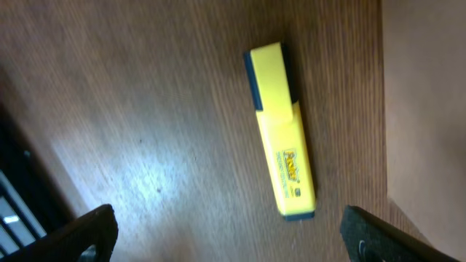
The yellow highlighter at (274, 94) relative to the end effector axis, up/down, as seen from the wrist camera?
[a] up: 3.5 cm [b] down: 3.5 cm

a

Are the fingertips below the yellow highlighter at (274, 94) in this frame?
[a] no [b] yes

b

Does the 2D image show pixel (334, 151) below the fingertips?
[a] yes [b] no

b

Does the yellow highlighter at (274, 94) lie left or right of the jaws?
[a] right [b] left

a

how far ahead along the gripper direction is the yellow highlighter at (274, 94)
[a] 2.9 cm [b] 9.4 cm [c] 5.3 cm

c

